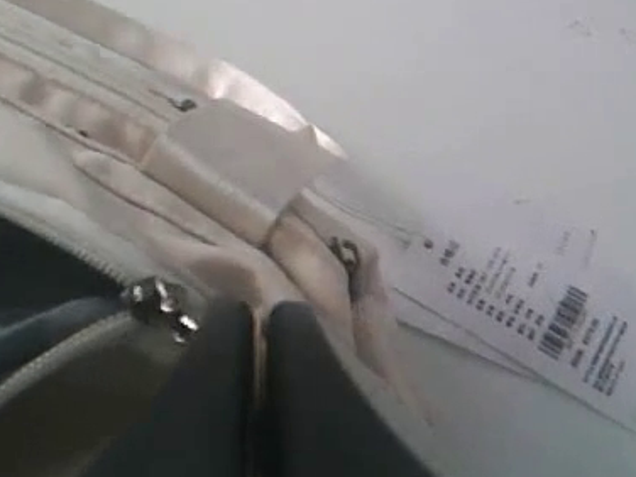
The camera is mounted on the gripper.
depth excess of the surface at 388,97 over the surface at 335,460 - 0.311 metres
sensor-to-paper label near 550,322 distance - 0.355 metres
distance the paper label near 550,322 to the surface at 449,401 - 0.053 metres
